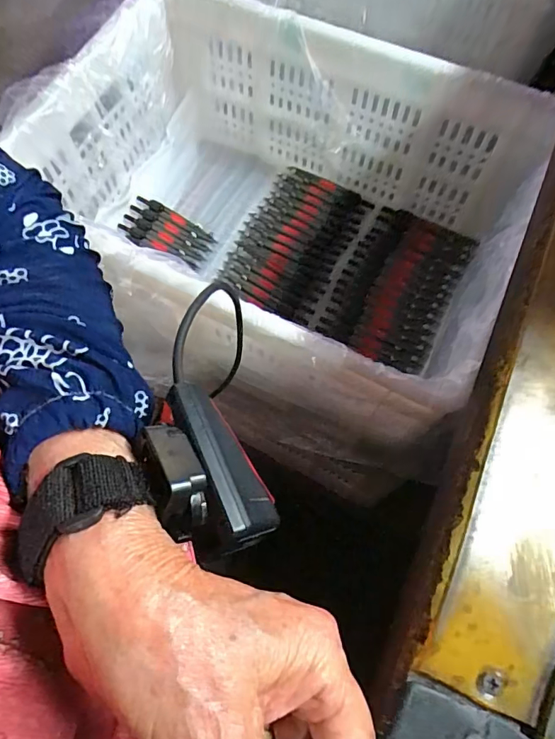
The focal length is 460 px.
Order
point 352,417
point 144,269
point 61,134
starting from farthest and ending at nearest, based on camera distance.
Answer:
point 61,134
point 352,417
point 144,269

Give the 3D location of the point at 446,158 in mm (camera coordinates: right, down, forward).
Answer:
(189, -235, 553)

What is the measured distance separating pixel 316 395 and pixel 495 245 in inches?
8.28

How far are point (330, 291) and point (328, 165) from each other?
17.9 cm

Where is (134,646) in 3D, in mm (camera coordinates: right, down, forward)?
(-40, 78, 121)

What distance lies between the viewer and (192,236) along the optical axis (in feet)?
2.010

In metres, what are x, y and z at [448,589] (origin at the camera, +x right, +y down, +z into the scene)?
(0.067, 0.087, 0.178)

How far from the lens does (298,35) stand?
51.3cm

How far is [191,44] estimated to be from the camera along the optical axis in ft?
1.867

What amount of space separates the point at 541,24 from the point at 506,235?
416mm

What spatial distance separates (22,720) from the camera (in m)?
0.164

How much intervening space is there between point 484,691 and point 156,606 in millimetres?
128

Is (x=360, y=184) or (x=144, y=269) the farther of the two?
(x=360, y=184)

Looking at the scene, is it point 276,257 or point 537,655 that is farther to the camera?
point 276,257

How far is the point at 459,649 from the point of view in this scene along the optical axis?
171 millimetres

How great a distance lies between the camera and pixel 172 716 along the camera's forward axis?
117mm

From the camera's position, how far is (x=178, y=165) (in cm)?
65.0

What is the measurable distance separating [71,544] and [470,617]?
0.492 ft

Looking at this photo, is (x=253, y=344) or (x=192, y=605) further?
(x=253, y=344)

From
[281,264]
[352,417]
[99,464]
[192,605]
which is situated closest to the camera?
[192,605]

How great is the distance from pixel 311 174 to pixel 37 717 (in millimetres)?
646

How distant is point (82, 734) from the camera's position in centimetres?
19.0

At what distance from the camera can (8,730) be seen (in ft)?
0.525
